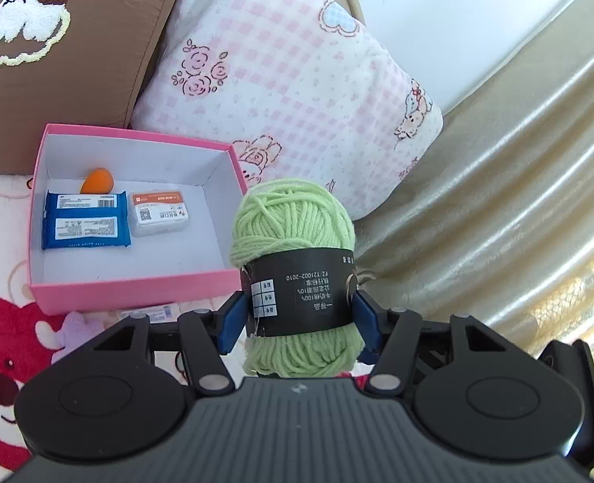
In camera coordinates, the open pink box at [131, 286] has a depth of 249 millimetres.
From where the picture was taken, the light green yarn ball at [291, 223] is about 138 millimetres away.
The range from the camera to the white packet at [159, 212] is 374 millimetres.
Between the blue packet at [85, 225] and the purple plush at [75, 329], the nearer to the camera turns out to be the purple plush.
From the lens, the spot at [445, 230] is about 784 millimetres away.
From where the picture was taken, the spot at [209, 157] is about 424 millimetres away.
